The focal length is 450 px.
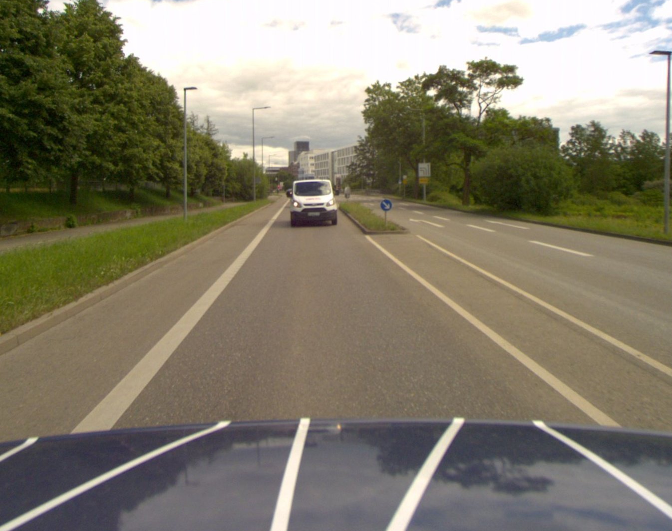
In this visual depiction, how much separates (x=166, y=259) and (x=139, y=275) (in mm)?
1881

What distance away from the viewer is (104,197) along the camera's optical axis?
30995 mm

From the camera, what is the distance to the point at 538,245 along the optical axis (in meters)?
13.0

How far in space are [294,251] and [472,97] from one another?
105 feet

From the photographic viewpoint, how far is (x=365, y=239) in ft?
45.2

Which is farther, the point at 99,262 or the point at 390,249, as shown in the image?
the point at 390,249

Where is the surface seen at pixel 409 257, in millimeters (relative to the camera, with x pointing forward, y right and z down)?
(10375, 1613, -221)

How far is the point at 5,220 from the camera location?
18.9 meters

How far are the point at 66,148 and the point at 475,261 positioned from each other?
16.8 meters

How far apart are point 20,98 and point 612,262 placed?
61.0ft

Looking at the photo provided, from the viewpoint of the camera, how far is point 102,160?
23134 millimetres

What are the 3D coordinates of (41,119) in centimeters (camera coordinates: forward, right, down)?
(1635, -1147, -562)

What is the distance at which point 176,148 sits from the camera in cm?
3263

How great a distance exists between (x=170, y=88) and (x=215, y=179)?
1783cm

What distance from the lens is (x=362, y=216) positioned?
67.0 ft

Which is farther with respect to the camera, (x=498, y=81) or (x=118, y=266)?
(x=498, y=81)

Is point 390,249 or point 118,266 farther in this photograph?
point 390,249

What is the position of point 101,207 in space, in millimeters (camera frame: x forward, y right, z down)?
(28007, -15014, -3677)

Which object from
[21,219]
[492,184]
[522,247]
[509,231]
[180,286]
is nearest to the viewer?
[180,286]

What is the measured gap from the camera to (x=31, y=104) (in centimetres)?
1480

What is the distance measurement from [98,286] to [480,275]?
642 centimetres

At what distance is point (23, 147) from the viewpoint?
1616cm

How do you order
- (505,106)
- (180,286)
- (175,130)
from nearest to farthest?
(180,286) < (175,130) < (505,106)
